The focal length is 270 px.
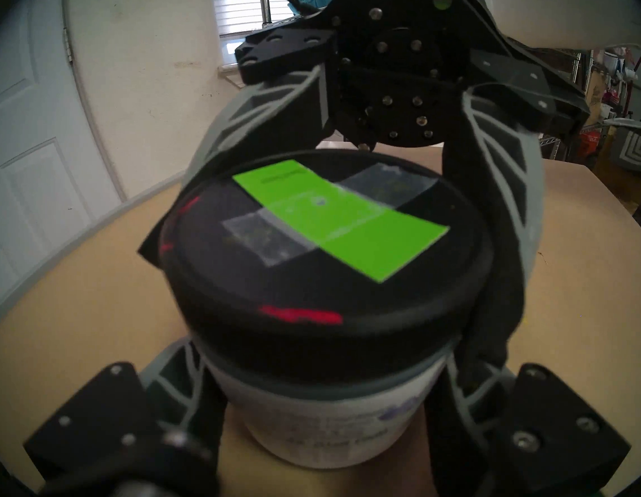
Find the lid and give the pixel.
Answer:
[321,272]

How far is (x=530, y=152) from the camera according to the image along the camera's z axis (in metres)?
0.07

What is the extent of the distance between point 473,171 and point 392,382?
6.3cm

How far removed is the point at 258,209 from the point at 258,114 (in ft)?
0.13

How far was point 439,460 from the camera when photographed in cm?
6.3

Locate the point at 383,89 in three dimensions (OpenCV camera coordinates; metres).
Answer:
(0.028, -0.071, 0.116)

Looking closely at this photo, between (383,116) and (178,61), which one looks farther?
(178,61)

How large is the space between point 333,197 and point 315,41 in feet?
0.22

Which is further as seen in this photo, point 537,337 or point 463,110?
point 537,337

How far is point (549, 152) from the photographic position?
1.08 metres

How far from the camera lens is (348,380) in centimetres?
5.2

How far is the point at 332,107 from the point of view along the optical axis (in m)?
0.12

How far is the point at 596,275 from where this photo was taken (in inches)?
5.51

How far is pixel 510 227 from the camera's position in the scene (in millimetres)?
62

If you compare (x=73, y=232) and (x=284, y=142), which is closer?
(x=284, y=142)

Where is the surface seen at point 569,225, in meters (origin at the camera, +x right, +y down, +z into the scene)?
(0.198, -0.019, 0.186)

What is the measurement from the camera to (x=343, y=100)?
0.13 metres

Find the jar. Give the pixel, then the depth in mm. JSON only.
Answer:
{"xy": [321, 416], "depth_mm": 61}

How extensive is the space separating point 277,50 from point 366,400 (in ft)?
0.36
